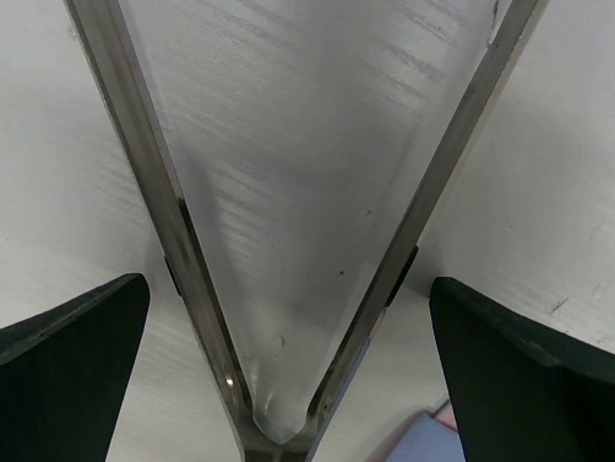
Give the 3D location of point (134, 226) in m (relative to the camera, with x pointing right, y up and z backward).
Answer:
(-0.054, 0.002, -0.148)

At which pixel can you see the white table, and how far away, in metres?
(17, 113), 0.136 metres

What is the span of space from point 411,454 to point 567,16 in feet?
0.494

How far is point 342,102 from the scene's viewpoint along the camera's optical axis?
0.130 metres

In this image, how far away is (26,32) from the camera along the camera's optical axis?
0.417 ft

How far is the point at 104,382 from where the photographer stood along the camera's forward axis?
0.120 meters

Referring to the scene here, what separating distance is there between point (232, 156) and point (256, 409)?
9.5 cm

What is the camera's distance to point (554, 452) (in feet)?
0.252

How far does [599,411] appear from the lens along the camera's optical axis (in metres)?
0.065

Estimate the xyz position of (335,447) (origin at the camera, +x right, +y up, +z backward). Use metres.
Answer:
(0.010, -0.082, -0.180)

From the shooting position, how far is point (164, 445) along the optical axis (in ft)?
0.608

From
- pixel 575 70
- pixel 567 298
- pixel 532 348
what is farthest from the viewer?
pixel 567 298

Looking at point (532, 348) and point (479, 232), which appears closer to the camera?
point (532, 348)

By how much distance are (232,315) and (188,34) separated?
0.285ft

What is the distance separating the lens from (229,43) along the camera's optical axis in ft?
0.411

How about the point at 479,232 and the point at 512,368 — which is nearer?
the point at 512,368

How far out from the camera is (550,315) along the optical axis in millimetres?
153

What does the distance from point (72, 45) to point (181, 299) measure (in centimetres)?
8.2
